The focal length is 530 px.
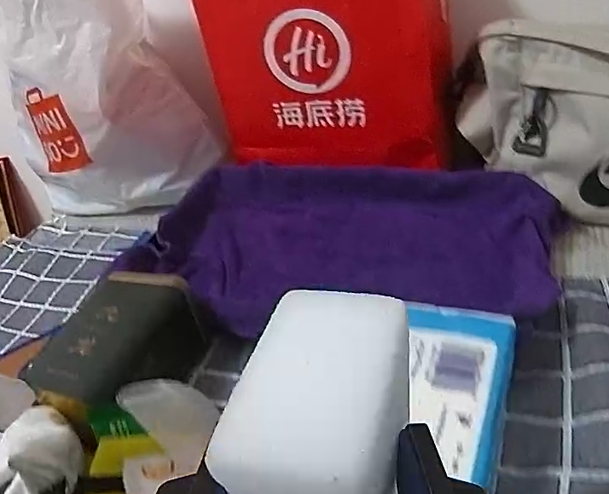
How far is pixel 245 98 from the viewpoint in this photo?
20.98 inches

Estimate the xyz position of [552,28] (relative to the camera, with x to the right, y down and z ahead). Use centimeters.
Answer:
(21.4, -19.8, 39.8)

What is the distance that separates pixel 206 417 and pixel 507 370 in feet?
0.54

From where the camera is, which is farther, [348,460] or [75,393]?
[75,393]

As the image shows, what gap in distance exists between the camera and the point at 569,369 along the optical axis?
0.31 m

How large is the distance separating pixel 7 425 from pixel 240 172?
38.0 cm

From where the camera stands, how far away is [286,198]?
539 mm

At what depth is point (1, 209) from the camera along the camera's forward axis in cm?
88.4

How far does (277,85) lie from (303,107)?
0.03 meters

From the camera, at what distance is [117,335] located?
0.33 meters

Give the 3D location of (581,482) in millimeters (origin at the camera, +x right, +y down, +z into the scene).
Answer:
(154, 127, 240)

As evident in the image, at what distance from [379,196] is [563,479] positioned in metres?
0.32

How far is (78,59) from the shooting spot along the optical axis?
18.51 inches

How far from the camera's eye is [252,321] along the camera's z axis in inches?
14.53

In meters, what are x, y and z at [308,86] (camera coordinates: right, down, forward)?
(0.003, -0.157, 0.495)

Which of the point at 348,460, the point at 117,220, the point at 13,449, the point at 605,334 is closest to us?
the point at 348,460

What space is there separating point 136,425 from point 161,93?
1.288 ft

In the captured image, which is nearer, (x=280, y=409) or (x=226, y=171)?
(x=280, y=409)

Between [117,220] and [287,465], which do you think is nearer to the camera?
[287,465]

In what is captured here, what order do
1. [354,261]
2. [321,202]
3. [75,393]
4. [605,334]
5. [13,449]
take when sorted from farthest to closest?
1. [321,202]
2. [354,261]
3. [605,334]
4. [75,393]
5. [13,449]

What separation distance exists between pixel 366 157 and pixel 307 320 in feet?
1.40

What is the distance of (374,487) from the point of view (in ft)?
0.28

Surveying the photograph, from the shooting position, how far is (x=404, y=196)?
497 mm
